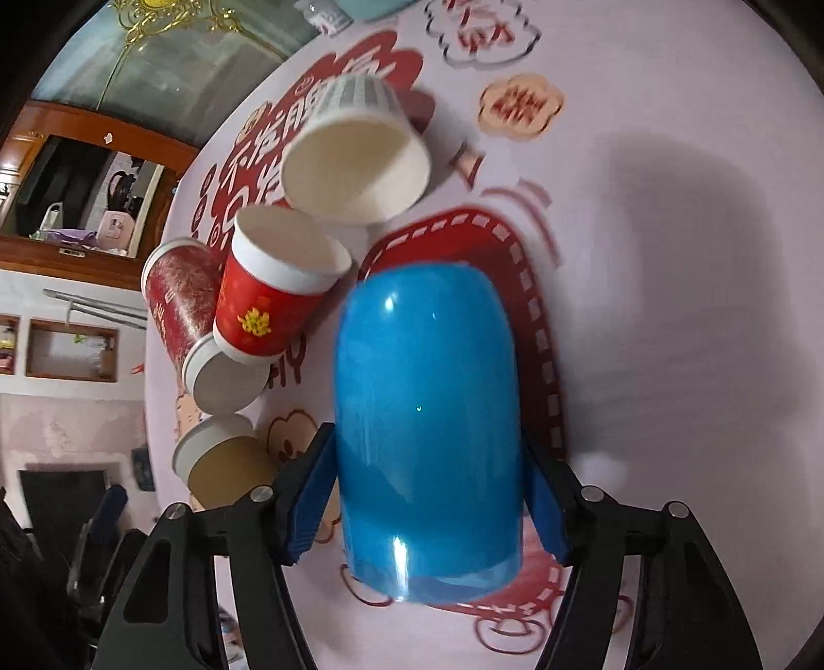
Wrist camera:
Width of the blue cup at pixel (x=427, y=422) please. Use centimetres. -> About 5.9 centimetres.
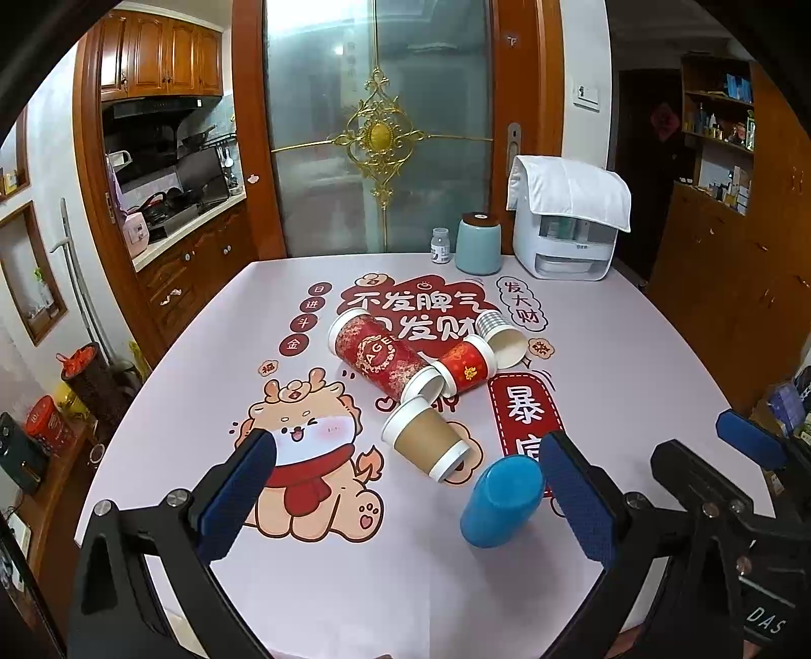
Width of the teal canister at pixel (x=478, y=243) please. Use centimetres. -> About 10.8 centimetres.
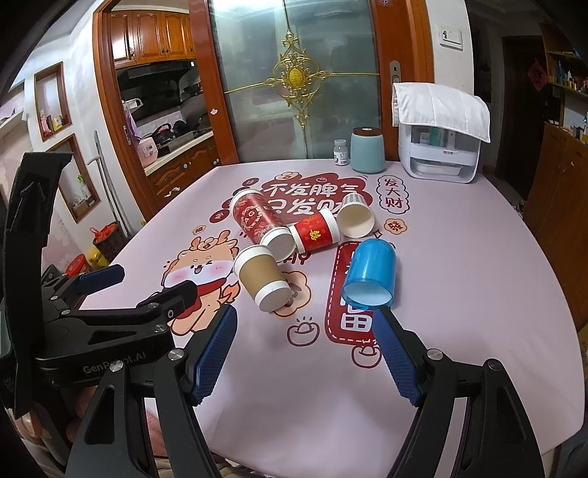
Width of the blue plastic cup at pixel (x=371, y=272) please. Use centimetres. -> About 6.8 centimetres.
